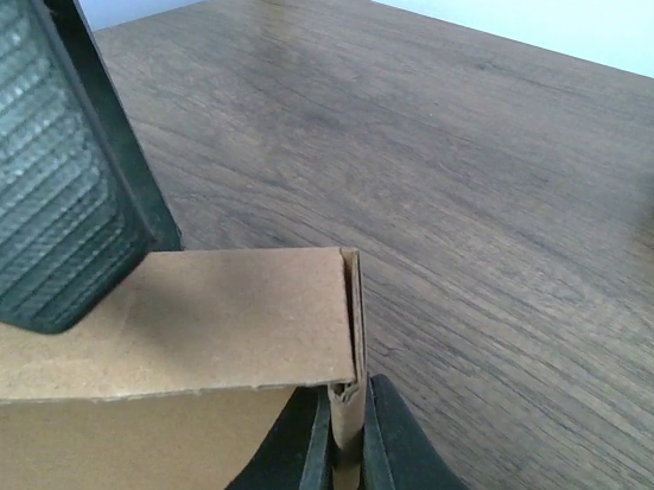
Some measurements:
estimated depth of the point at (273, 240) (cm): 27.6
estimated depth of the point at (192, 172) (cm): 32.8
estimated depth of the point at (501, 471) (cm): 18.1
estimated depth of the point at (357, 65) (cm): 45.7
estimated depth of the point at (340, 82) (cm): 43.0
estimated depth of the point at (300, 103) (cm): 40.1
